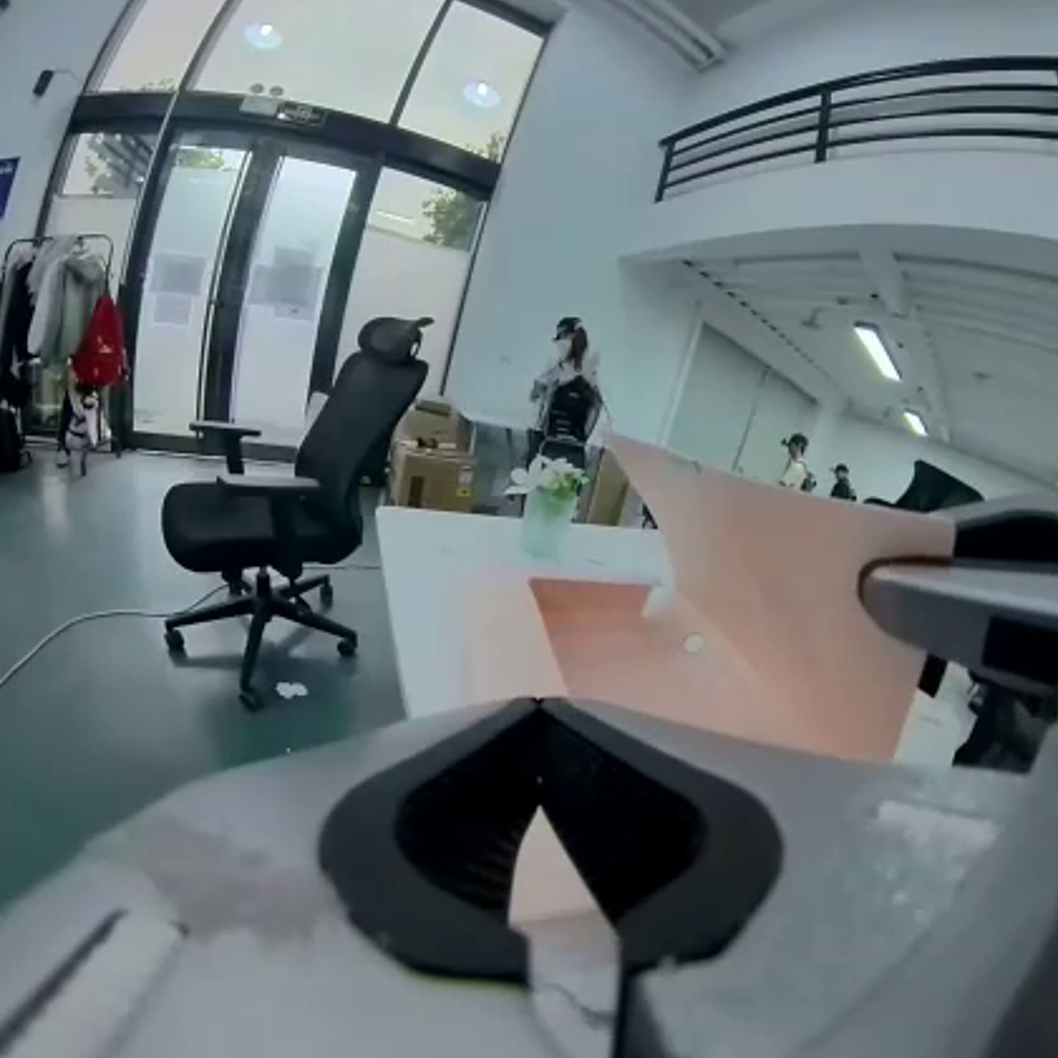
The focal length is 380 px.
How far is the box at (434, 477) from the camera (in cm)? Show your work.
Actual size ≈ 48.5 cm
Opposite edges: (392, 473), (472, 481)
Size in the image = √((472 - 392)² + (481 - 473)²) = 80 px
Distance from the camera = focal length × actual size / size in the image = 380 × 48.5 / 80 = 230.4 cm
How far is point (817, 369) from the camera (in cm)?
431.4
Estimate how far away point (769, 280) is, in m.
2.682
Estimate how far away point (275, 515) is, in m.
0.812
